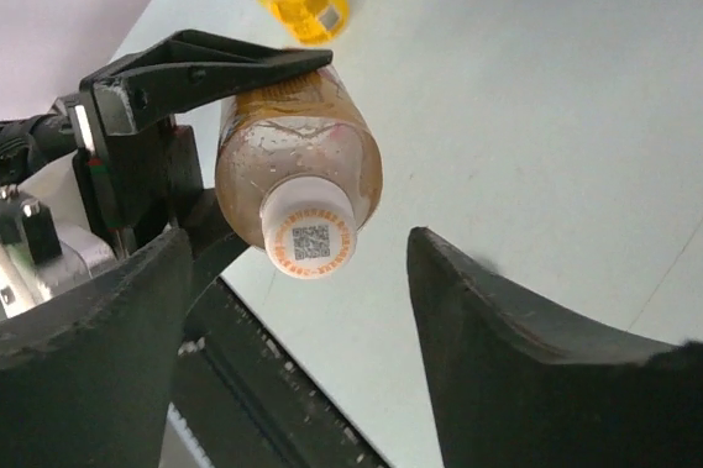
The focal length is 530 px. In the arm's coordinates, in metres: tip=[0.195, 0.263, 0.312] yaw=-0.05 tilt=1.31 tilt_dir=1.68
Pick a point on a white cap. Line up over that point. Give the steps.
White cap: at (308, 211)
Spot straight below the gripper: (332, 255)
Error right in the picture ~ -0.002 m
Error up in the picture ~ 0.012 m
Picture right, in the arm's axes = (cos(yaw), sin(yaw)) = (cos(-0.05), sin(-0.05)) = (0.999, -0.050)
Picture up, in the arm's axes = (-sin(yaw), cos(yaw)) = (0.050, 0.999)
Move = error right * picture right + error up * picture up = -0.002 * (0.999, -0.050) + 0.012 * (0.050, 0.999) = (-0.001, 0.012) m
Goal = tip + move = (0.195, 0.263) + (-0.001, 0.012) = (0.194, 0.275) m
Length of the move = sqrt((-0.001)**2 + 0.012**2) = 0.012 m
Lined up before moving (within 0.02 m)? 0.012 < 0.02, so yes
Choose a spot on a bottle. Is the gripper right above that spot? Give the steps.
Bottle: at (300, 162)
Spot straight below the gripper: (332, 255)
Error right in the picture ~ -0.011 m
Error up in the picture ~ 0.034 m
Picture right, in the arm's axes = (cos(yaw), sin(yaw)) = (cos(-0.05), sin(-0.05)) = (0.999, -0.050)
Picture up, in the arm's axes = (-sin(yaw), cos(yaw)) = (0.050, 0.999)
Move = error right * picture right + error up * picture up = -0.011 * (0.999, -0.050) + 0.034 * (0.050, 0.999) = (-0.009, 0.035) m
Goal = tip + move = (0.195, 0.263) + (-0.009, 0.035) = (0.186, 0.298) m
Length of the move = sqrt((-0.009)**2 + 0.035**2) = 0.036 m
Lined up (within 0.02 m)? 0.036 >= 0.02, so no
